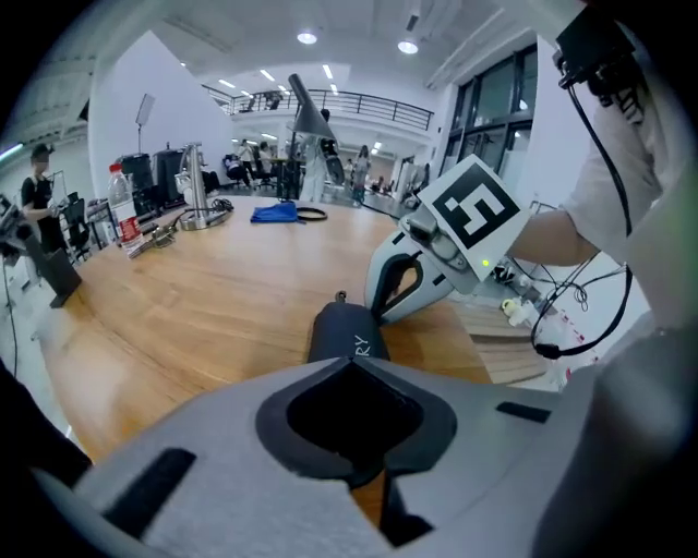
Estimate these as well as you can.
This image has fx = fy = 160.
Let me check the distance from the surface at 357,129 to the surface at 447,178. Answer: 652.4 cm.
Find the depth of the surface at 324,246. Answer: 38.4 cm.
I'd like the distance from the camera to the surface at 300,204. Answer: 68.5 cm.
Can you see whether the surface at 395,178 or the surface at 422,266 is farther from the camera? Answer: The surface at 395,178.
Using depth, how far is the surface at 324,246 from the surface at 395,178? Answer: 590.1 cm.
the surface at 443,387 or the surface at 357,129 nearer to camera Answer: The surface at 443,387.
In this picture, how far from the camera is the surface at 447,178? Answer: 11.5 cm.
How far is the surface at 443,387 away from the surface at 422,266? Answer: 12.4 cm.
